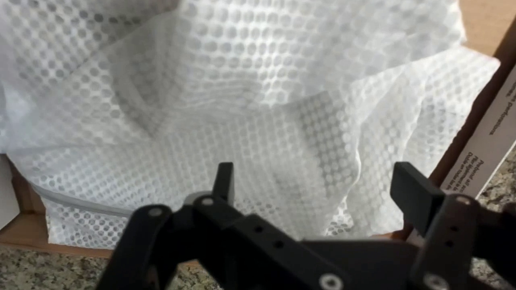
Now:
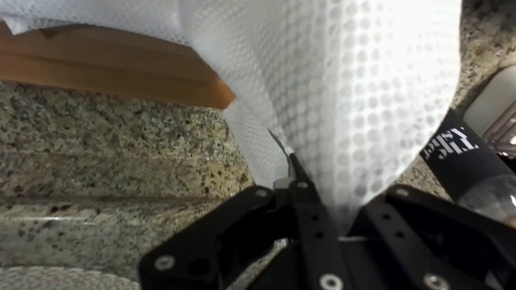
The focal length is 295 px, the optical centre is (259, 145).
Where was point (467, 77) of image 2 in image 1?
out of view
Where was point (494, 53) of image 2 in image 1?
out of view
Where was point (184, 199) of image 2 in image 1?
out of view
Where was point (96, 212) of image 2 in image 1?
out of view
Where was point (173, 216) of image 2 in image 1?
out of view
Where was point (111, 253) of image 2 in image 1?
out of view
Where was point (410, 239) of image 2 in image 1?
on the gripper
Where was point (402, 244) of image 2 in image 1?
on the gripper
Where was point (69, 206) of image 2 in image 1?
out of view
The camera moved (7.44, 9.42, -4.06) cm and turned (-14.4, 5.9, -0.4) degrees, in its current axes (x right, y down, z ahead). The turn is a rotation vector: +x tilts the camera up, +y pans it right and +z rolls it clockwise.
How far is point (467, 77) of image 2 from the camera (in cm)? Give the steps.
Same point in image 1: out of view, so can't triangulate
Estimated depth ≈ 40.4 cm
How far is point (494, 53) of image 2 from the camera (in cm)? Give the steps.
Same point in image 1: out of view, so can't triangulate
Estimated depth ≈ 38.2 cm
